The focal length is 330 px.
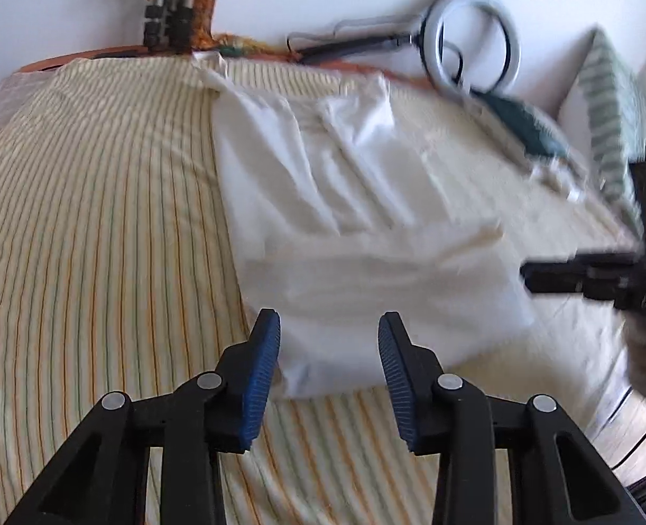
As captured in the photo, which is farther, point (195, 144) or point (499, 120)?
point (499, 120)

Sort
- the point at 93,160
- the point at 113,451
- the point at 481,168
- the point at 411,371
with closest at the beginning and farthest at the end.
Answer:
1. the point at 113,451
2. the point at 411,371
3. the point at 93,160
4. the point at 481,168

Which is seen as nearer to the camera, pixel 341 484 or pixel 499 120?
pixel 341 484

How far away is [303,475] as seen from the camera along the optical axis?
13.3 centimetres

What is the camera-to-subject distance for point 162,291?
16.9 cm

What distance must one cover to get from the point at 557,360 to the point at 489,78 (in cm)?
64.4

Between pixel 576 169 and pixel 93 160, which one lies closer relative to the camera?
pixel 93 160

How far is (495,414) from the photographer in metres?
0.065

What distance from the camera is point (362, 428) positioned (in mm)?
156

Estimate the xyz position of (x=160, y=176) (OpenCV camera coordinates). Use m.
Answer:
(-0.122, -0.063, 0.217)

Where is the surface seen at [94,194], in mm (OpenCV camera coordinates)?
(-165, -46, 190)

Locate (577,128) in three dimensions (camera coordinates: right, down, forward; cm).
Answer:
(71.5, -36.1, 64.4)

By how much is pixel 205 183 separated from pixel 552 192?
49.4cm

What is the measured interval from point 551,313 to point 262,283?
0.263 m

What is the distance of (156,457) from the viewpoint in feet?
0.373

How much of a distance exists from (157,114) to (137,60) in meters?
0.150

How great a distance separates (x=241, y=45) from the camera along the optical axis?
1.316ft

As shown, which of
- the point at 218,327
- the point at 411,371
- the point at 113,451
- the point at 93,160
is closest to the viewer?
the point at 113,451

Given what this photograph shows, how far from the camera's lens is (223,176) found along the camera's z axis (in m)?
0.228

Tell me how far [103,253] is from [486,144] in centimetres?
51.1

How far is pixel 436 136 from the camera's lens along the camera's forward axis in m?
0.393

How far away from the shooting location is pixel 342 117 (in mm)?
321

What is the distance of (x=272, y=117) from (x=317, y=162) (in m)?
0.068
